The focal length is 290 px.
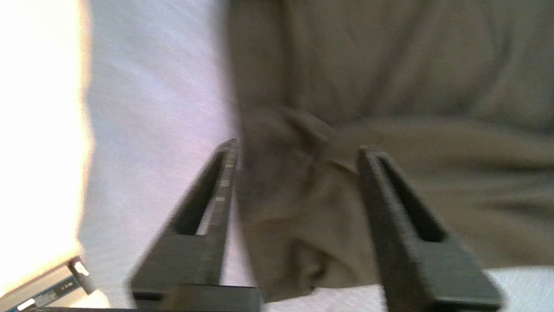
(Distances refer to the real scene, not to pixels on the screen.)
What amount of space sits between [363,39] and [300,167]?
0.08m

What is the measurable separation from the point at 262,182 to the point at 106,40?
0.14 metres

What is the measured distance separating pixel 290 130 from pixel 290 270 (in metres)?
0.10

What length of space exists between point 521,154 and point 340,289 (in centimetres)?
14.4

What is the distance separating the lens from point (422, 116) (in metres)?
0.17

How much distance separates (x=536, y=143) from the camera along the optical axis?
0.578ft

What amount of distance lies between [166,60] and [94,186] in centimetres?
10.1

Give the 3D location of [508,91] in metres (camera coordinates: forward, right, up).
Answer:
(0.172, 0.136, 0.038)

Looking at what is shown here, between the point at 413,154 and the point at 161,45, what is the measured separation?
6.60 inches

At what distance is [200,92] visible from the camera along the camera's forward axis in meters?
0.18

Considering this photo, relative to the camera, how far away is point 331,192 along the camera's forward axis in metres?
0.18

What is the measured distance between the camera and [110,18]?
0.598 feet

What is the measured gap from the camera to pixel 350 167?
0.18 meters

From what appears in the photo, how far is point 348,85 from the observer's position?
174mm

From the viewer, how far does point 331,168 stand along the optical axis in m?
0.18

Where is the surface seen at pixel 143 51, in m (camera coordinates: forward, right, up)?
(0.181, -0.083, 0.065)

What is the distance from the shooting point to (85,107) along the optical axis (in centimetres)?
19.6

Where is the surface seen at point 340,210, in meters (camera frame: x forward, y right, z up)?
(0.186, 0.041, -0.035)
